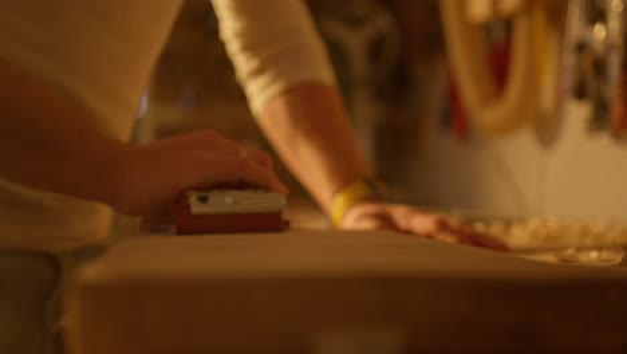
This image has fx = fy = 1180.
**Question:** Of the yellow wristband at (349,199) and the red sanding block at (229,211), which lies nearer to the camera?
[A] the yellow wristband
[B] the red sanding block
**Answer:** B

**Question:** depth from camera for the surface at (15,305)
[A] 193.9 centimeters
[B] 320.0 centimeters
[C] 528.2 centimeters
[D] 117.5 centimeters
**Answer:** D

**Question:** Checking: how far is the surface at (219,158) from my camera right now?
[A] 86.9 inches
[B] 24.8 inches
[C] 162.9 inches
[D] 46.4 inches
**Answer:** D

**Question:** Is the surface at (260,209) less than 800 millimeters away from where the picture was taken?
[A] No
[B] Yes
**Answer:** A

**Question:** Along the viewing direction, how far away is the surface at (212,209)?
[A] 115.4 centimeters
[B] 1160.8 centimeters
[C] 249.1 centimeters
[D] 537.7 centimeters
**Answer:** A

